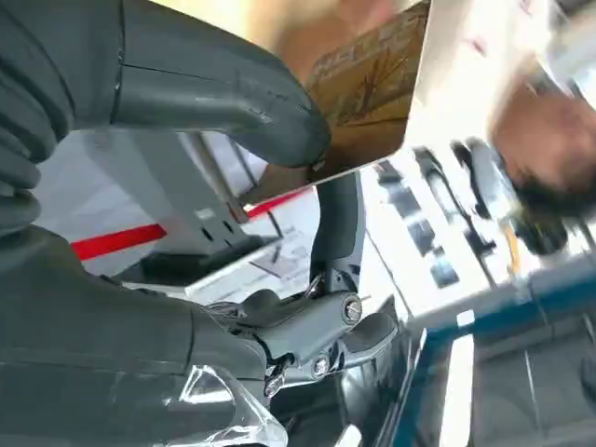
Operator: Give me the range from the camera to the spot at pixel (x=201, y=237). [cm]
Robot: 114.5 cm
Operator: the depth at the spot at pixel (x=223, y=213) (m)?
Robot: 1.251 m
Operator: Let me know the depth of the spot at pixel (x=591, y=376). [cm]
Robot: 173.8 cm
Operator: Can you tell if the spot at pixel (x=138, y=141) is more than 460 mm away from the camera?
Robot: yes
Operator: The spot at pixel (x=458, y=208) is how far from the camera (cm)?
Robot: 195.4 cm
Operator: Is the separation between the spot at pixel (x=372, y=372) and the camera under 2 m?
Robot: no
